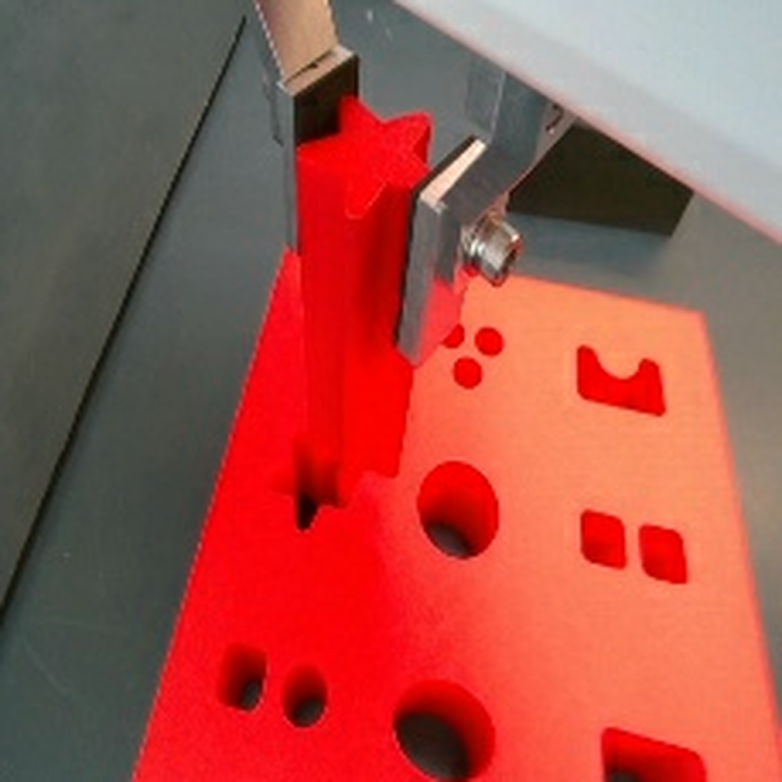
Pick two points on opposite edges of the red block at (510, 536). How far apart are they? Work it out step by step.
Real size ~ 22.9 cm
Edges: (206, 536), (739, 536)
Size in the image = 739 - 206 = 533 px
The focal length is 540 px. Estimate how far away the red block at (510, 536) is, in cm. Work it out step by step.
Depth = focal length * real size / size in the image = 540 * 22.9 / 533 = 23.2 cm
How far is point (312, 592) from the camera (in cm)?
22.0
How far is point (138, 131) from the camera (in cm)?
38.3
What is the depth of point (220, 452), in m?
0.306
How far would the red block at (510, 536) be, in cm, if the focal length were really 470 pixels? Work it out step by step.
Depth = focal length * real size / size in the image = 470 * 22.9 / 533 = 20.2 cm
